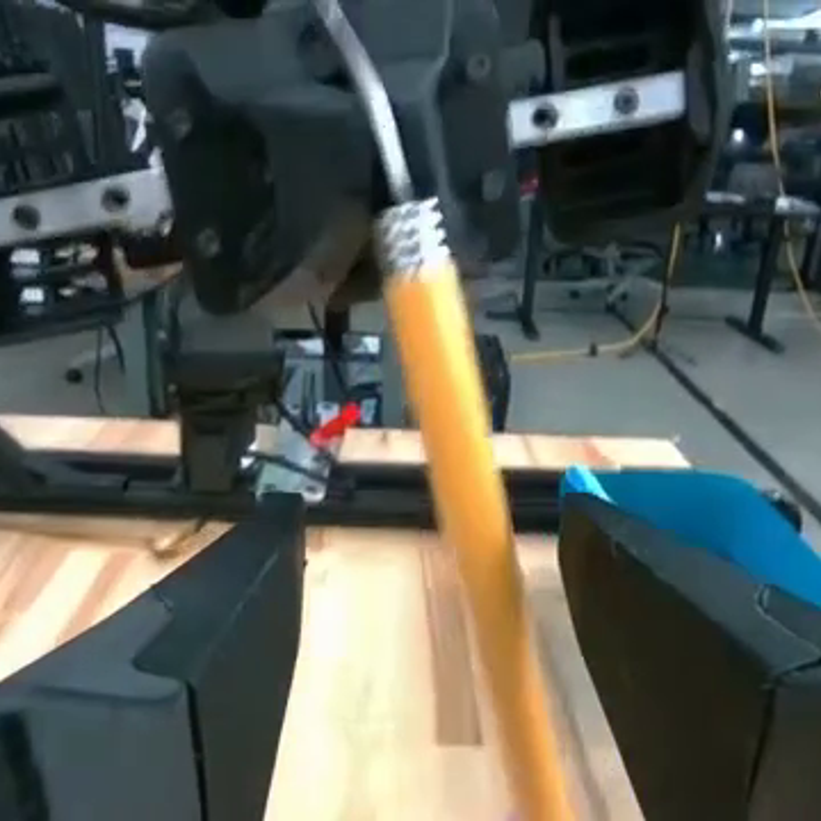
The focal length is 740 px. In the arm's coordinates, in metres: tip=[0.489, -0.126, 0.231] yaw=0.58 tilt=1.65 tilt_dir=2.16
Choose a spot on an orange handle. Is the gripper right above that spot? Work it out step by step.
Orange handle: at (450, 457)
Where the gripper would land: (449, 529)
Offset right in the image: about -0.002 m
Offset up in the image: about -0.001 m
Image right, in the arm's axes = (cos(yaw), sin(yaw)) = (cos(0.58), sin(0.58)) = (0.836, 0.548)
Image up, in the arm's axes = (-sin(yaw), cos(yaw)) = (-0.548, 0.836)
Move = offset right * image right + offset up * image up = -0.002 * (0.836, 0.548) + (-0.001) * (-0.548, 0.836) = (-0.001, -0.002) m
Target = tip + move = (0.489, -0.126) + (-0.001, -0.002) = (0.488, -0.128) m
Distance to move = sqrt((-0.001)^2 + (-0.002)^2) = 0.002 m
Lined up (within 0.02 m)? 0.002 < 0.02, so yes
